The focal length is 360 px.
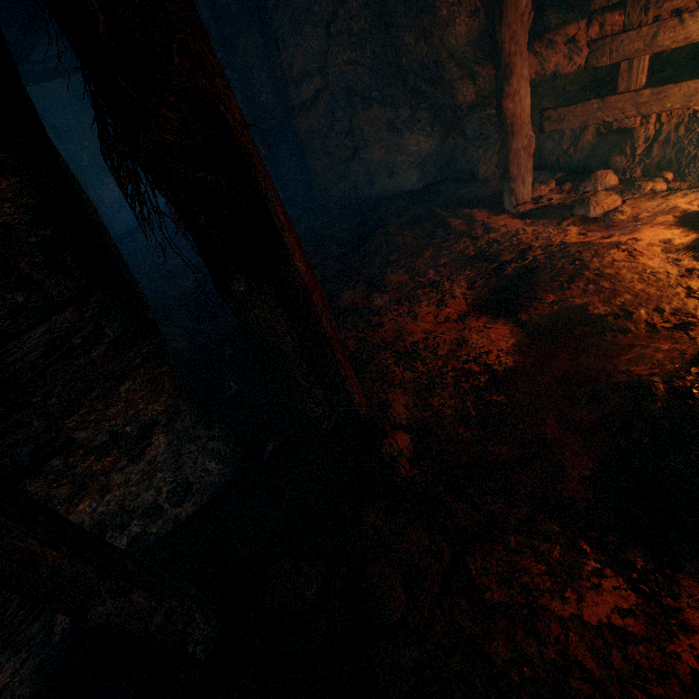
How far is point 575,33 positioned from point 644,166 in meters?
1.75

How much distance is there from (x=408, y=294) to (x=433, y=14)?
3719mm

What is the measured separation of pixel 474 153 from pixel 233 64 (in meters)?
5.12

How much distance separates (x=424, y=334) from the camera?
353 cm

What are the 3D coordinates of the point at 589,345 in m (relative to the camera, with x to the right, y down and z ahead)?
(1.77, -0.03, 2.64)

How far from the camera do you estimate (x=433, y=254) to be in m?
4.64

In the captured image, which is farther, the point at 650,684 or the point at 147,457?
the point at 147,457

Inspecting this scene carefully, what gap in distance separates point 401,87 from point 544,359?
5.23 m

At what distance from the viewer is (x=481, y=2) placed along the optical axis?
4278mm

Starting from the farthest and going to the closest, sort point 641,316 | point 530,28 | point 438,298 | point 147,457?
point 530,28 → point 438,298 → point 641,316 → point 147,457

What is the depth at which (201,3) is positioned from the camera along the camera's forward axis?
612 centimetres

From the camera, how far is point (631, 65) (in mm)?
3640

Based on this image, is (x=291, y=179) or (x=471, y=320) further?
(x=291, y=179)

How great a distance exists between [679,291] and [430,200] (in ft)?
13.4

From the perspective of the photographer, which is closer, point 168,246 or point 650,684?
point 650,684

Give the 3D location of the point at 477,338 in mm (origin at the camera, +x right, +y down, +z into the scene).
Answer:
(1121, -95, 3146)

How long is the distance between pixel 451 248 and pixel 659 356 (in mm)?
2777

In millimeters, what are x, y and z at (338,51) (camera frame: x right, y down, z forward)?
(-164, -4760, 5748)

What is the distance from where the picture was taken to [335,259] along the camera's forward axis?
210 inches

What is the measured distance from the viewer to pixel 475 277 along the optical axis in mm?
4055

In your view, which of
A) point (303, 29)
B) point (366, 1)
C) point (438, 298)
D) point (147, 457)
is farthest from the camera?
point (303, 29)

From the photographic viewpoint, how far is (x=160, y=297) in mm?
6556

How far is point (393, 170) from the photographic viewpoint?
263 inches
